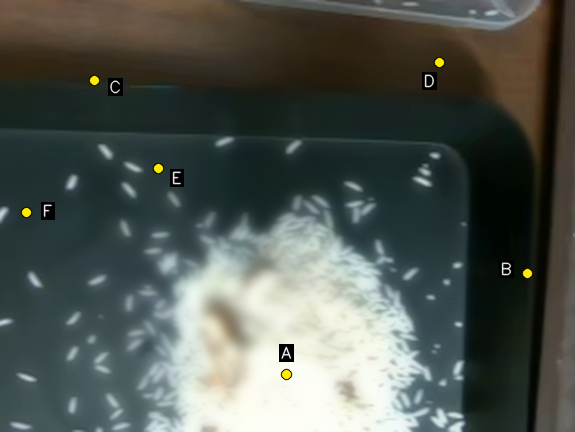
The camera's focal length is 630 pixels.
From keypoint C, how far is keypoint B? 17.4 cm
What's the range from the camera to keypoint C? 24.5 cm
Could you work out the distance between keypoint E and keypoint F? 5.2 cm
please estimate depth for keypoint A 23.9 cm
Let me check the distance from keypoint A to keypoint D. 13.4 cm
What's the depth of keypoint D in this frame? 24.7 cm
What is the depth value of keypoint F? 24.0 cm
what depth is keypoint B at 21.5 cm
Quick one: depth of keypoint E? 24.2 cm
